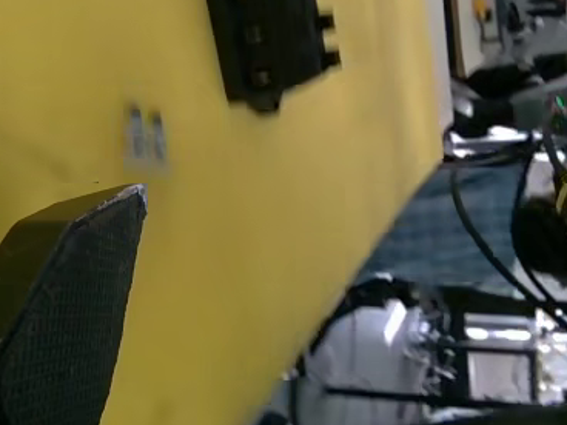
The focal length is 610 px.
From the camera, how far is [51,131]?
5.35 inches

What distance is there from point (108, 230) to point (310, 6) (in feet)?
0.517

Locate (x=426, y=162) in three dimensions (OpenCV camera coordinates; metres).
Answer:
(0.118, -0.043, 0.502)

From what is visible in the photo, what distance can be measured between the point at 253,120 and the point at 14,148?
113 millimetres

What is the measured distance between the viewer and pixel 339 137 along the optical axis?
0.314 m

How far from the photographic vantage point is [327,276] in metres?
0.293

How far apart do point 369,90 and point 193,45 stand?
196mm

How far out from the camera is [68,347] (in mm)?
74

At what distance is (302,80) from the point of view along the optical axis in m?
0.217

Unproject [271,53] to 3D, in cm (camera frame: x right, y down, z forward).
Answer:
(-0.4, -5.7, 21.2)

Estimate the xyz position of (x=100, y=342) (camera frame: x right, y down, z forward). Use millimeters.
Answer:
(-25, 18, 85)

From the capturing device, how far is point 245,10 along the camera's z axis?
206 mm

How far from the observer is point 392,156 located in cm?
41.3

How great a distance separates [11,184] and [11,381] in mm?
73

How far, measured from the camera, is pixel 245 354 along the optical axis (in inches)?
8.60

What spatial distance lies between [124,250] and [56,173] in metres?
0.054

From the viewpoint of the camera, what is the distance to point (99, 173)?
0.150 metres

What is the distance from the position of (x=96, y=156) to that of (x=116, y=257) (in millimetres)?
67
